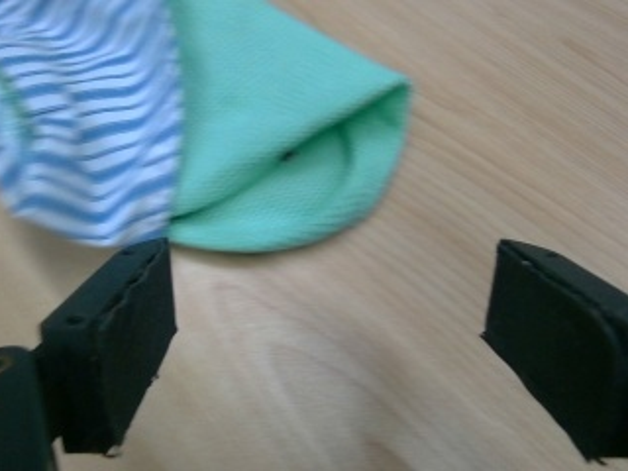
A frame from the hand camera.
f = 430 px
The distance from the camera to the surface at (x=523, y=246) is 9 cm.
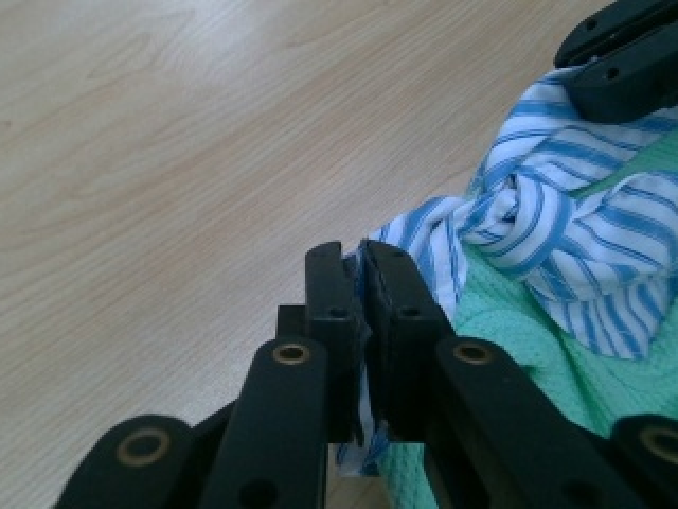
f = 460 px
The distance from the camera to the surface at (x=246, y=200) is 18 cm.
